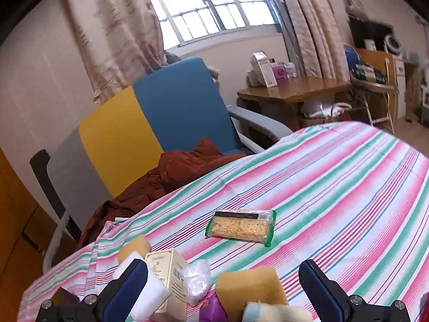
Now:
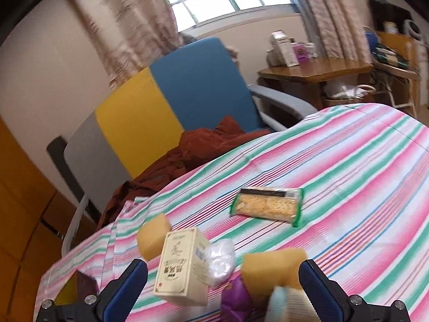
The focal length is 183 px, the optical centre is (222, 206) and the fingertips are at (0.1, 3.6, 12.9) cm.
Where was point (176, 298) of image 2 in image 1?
[157, 315]
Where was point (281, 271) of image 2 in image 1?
[253, 288]
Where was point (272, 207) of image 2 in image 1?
[245, 228]
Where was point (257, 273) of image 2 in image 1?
[231, 291]
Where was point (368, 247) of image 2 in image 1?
[339, 262]
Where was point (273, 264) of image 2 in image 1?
[247, 282]
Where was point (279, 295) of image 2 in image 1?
[253, 309]
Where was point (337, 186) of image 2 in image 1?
[308, 207]
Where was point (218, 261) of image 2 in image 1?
[196, 280]
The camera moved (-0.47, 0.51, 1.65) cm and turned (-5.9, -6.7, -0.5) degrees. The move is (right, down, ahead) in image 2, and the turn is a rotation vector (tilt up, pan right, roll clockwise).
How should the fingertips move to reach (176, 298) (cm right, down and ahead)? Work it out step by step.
In image 1: (157, 315)
Lens distortion: too large to triangulate
Depth by eye ≈ 19.1 cm
Right of the camera ≈ -5.4 cm
Down from the camera ≈ 10.8 cm
Offset = (right, down, depth) - fingertips = (-5.4, 10.8, 19.1) - (0.1, 3.6, 12.9) = (-5.5, 7.2, 6.2) cm
If I closed now, would that point be between the fingertips? no
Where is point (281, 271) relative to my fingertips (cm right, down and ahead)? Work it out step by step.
In image 1: (253, 288)
Lens distortion: small
Corrected for the turn = (253, 288) rotated by (5.9, 6.7, 0.5) degrees = (273, 268)
Shift in x = 273 - 281 = -8 px, too small to triangulate
Depth by eye ≈ 15.1 cm
Right of the camera ≈ 5.3 cm
Down from the camera ≈ 5.8 cm
Offset = (right, down, depth) - fingertips = (5.3, 5.8, 15.1) - (0.1, 3.6, 12.9) = (5.2, 2.2, 2.2) cm
If I closed now, would that point be between the fingertips? no
